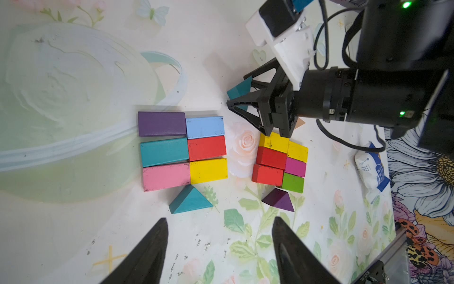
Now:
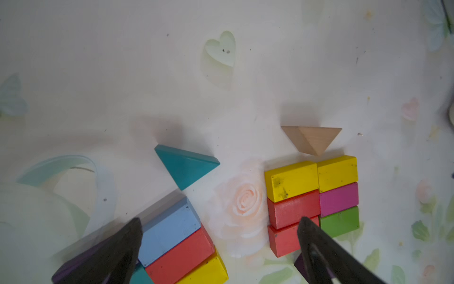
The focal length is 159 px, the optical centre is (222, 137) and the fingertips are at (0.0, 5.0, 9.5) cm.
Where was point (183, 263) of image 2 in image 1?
[208, 150]
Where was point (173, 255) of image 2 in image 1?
[205, 141]
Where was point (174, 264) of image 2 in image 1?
[203, 147]
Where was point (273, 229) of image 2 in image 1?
[258, 164]
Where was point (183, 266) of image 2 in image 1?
[207, 152]
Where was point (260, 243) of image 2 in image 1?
[247, 173]
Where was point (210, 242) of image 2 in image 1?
[225, 148]
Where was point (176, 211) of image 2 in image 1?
[215, 117]
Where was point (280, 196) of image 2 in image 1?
[267, 144]
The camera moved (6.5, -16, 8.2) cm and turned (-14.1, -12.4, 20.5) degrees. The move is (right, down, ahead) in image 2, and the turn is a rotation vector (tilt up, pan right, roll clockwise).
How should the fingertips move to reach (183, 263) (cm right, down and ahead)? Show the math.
In image 1: (208, 150)
Lens distortion: small
With the camera's turn undone = (208, 150) rotated by (14.1, 12.4, -20.5) degrees = (240, 109)
Shift in y = 109 - 263 = -154 px
Pixels from centre = 109 - 137 = -28 px
Depth = (focal length · move down - pixels from centre · move ahead) / shift = (159 · (-16) - (-28) · 8.2) / (-154) = (-2544 - (-229.6)) / (-154) = -2314.4 / (-154) = 15.0 cm
Right of the camera ≈ -3.7 cm
Down from the camera ≈ 11.1 cm
From the fingertips = (right, down, depth) - fingertips = (-3.7, 11.1, 15.0) - (0.0, 5.0, 9.5) = (-3.7, 6.1, 5.5) cm
Would closing now pinch that exact spot? no
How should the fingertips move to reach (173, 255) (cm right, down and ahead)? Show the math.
In image 1: (205, 141)
Lens distortion: small
With the camera's turn undone = (205, 141) rotated by (14.1, 12.4, -20.5) degrees = (234, 102)
Shift in y = 102 - 255 = -153 px
Pixels from centre = 102 - 137 = -35 px
Depth = (focal length · move down - pixels from centre · move ahead) / shift = (159 · (-16) - (-35) · 8.2) / (-153) = (-2544 - (-287)) / (-153) = -2257 / (-153) = 14.8 cm
Right of the camera ≈ -4.5 cm
Down from the camera ≈ 10.3 cm
From the fingertips = (right, down, depth) - fingertips = (-4.5, 10.3, 14.8) - (0.0, 5.0, 9.5) = (-4.5, 5.3, 5.3) cm
Would closing now pinch that exact spot? no
